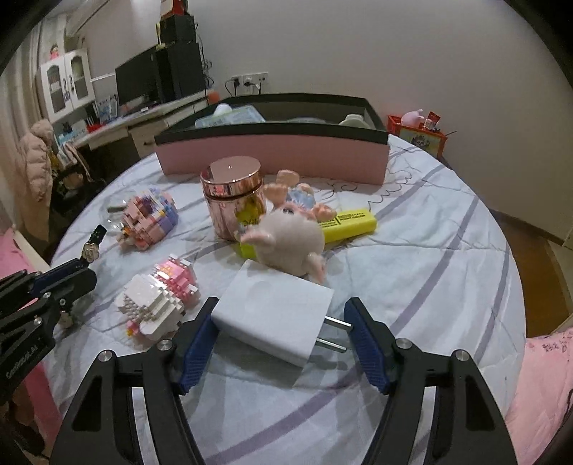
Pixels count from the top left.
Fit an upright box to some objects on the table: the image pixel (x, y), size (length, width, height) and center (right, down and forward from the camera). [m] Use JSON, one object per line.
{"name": "pig figurine", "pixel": [286, 239], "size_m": [0.040, 0.021, 0.047], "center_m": [0.001, 0.013, 0.117]}

